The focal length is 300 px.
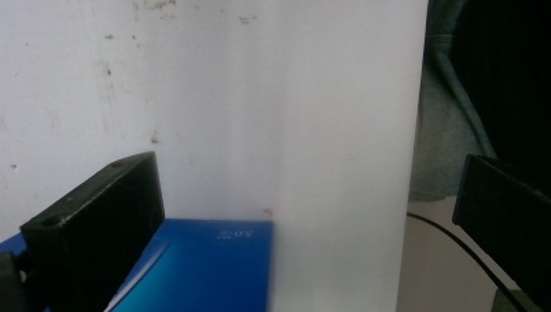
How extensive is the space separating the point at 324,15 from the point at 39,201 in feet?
1.148

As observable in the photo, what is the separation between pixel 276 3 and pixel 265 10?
0.011 metres

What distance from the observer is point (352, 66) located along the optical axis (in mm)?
274

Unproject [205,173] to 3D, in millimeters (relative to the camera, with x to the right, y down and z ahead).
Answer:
(-72, 18, 307)

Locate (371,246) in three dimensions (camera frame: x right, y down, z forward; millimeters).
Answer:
(105, 99, 324)

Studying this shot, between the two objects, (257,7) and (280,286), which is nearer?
(257,7)

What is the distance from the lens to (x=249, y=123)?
0.955 feet

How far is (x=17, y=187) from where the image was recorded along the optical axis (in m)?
0.317

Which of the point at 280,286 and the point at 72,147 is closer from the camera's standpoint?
the point at 72,147

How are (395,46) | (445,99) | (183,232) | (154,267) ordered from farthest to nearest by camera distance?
1. (445,99)
2. (183,232)
3. (395,46)
4. (154,267)

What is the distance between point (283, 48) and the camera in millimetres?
272

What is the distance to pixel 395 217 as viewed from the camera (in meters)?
0.314

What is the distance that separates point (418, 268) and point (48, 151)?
118.1cm

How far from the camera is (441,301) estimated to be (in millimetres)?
1147

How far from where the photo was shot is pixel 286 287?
0.342 m

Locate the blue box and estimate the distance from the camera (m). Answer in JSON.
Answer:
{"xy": [198, 270], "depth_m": 0.244}

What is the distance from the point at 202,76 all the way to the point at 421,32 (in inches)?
8.01

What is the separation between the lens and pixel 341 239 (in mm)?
323
